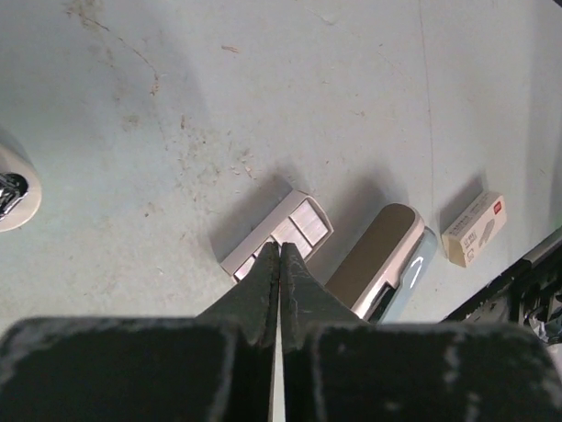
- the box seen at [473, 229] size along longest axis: 2.3 in
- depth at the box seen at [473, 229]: 11.1 in
